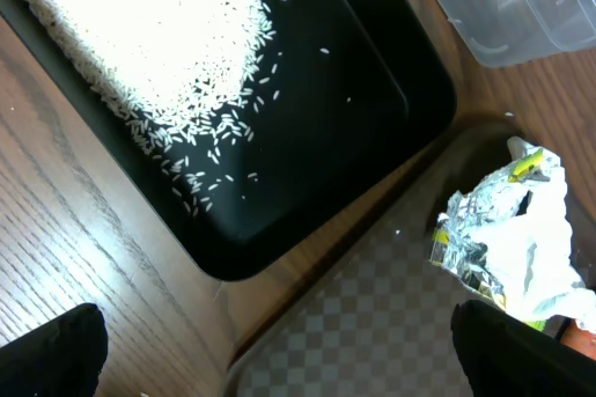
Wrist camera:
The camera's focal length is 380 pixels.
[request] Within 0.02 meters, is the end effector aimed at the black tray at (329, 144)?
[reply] no
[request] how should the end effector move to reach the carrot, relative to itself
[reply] 0.235 meters to the right, then 0.153 meters down, then 0.127 meters forward
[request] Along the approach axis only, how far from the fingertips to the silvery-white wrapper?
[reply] 0.138 meters
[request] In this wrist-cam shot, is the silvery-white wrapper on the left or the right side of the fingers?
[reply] right
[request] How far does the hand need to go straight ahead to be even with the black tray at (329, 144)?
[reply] 0.170 meters
